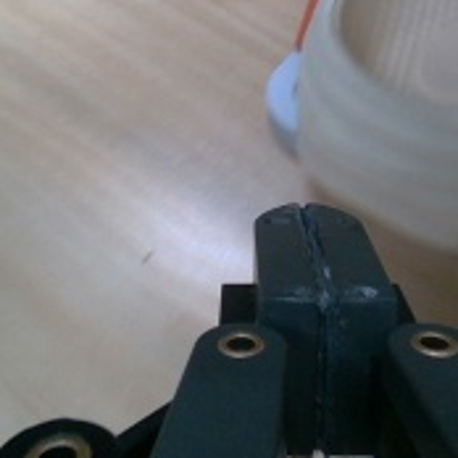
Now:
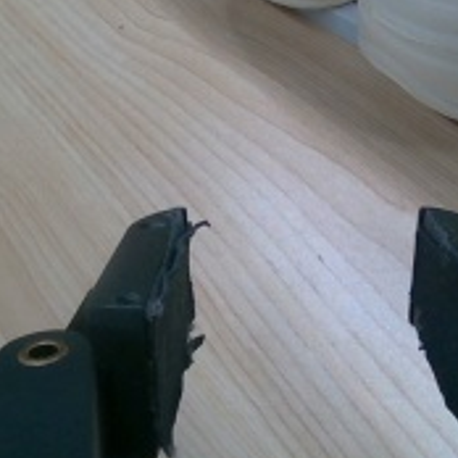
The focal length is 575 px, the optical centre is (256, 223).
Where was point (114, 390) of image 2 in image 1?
on the gripper
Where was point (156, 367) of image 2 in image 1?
on the gripper
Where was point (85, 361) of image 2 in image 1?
on the gripper
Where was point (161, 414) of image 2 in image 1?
on the gripper
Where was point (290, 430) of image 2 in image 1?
out of view
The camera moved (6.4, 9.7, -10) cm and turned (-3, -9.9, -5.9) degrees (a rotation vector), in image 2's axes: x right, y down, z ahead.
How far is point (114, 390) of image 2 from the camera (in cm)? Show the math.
Match in image 1: it moves with the camera, so can't triangulate
Depth by eye ≈ 7.4 cm
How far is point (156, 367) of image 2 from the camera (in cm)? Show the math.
Match in image 1: it moves with the camera, so can't triangulate
Depth by eye ≈ 7.4 cm
